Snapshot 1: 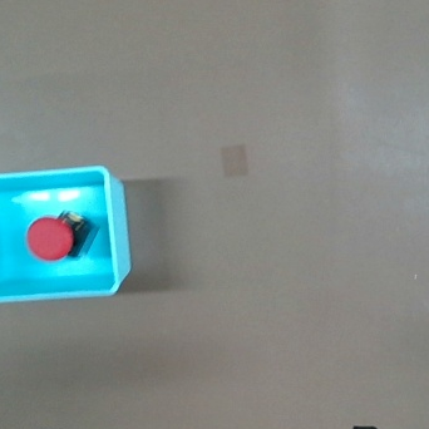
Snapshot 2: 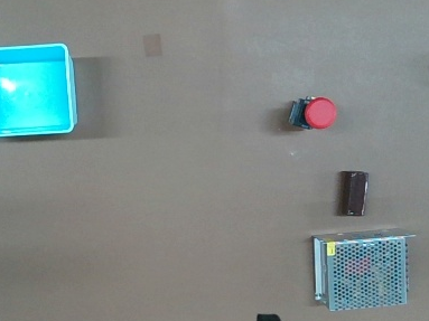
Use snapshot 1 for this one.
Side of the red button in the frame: left.
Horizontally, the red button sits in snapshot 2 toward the right.
